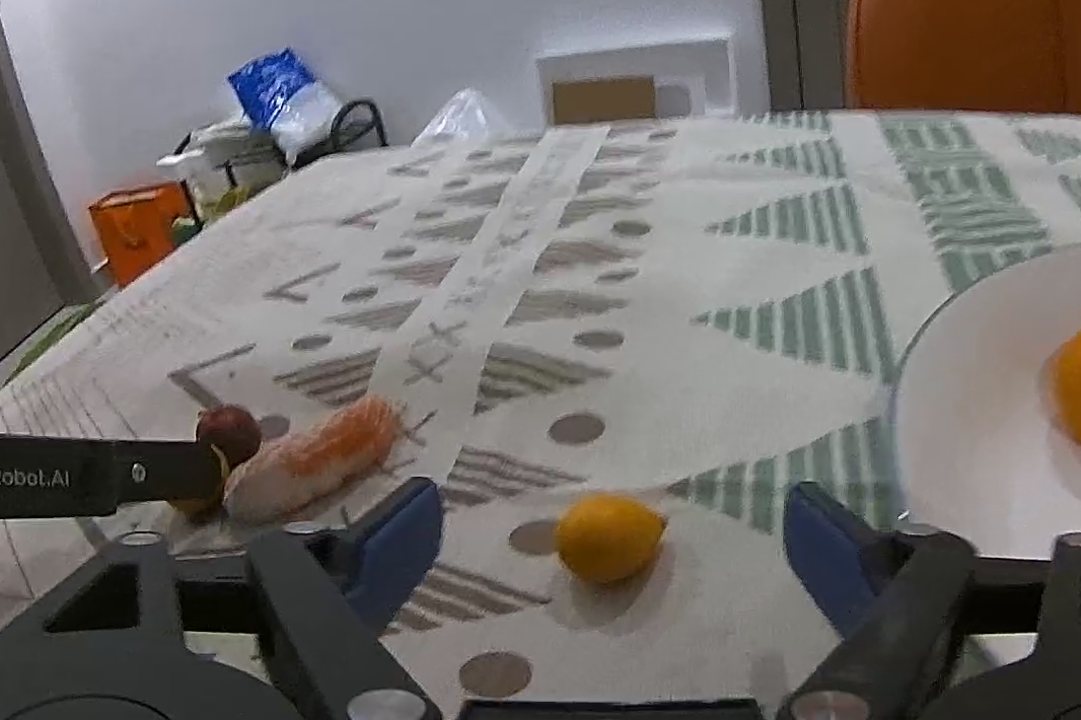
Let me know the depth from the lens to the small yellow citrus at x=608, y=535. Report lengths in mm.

185 mm.

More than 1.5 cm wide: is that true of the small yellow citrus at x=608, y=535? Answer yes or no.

Yes.

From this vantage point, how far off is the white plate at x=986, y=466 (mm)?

180 mm.

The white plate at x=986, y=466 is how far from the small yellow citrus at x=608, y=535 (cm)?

10.1 cm.

